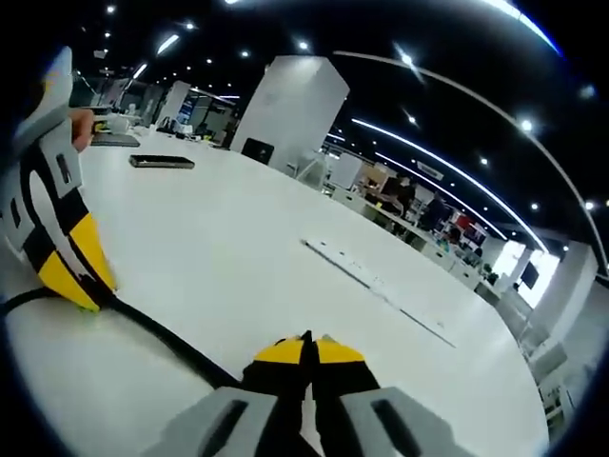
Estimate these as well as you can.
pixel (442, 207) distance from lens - 320 centimeters
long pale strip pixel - (376, 286)
